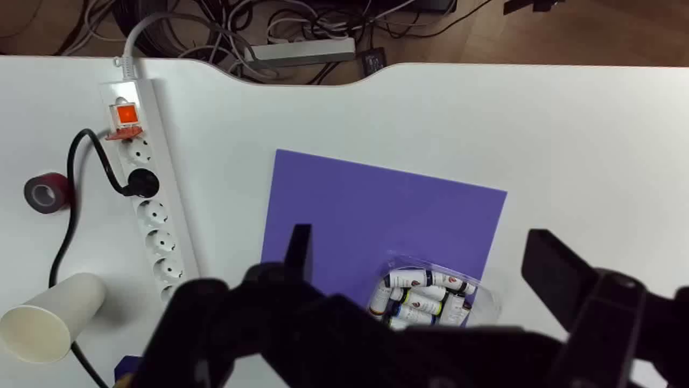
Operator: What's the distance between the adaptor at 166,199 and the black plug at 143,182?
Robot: I get 3.6 centimetres.
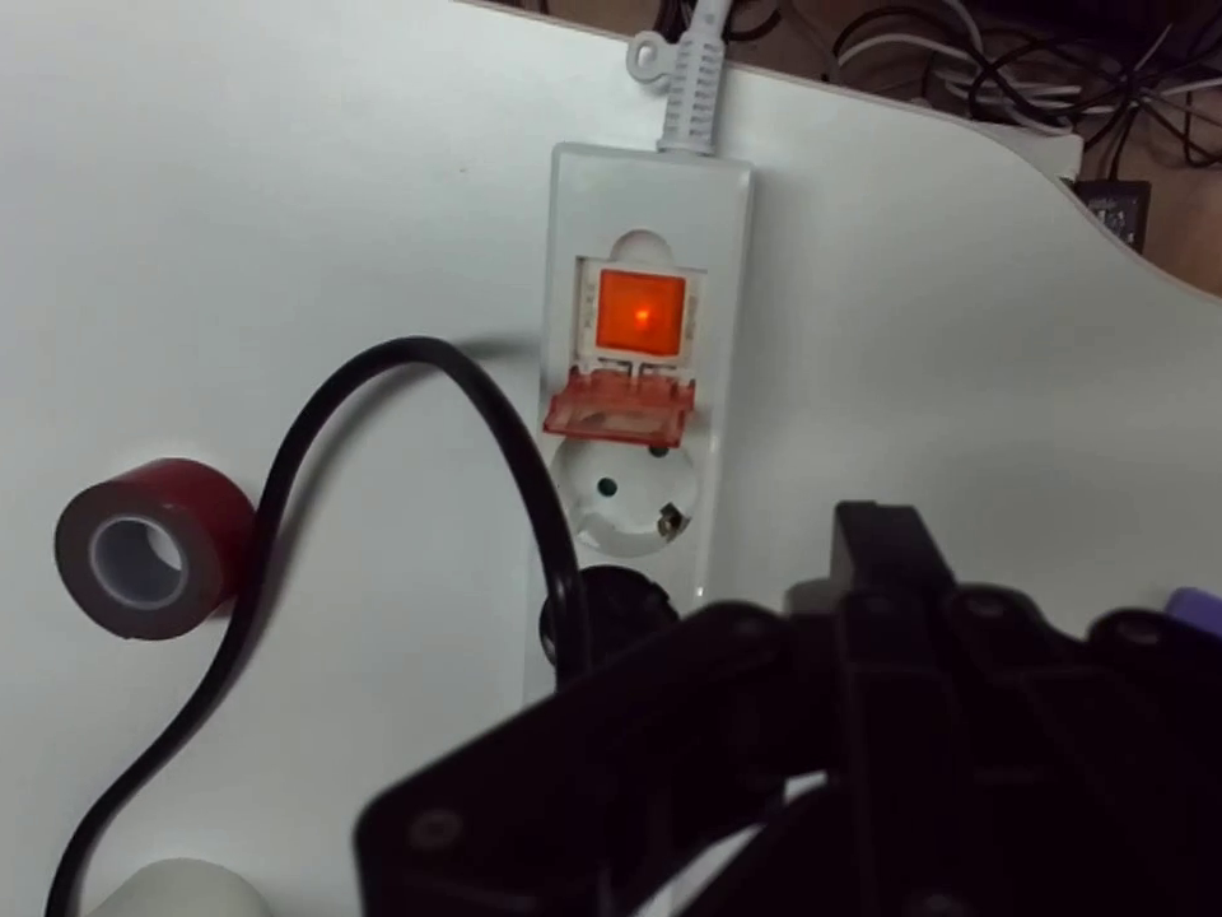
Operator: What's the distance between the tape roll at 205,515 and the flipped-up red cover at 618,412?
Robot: I get 14.0 centimetres.
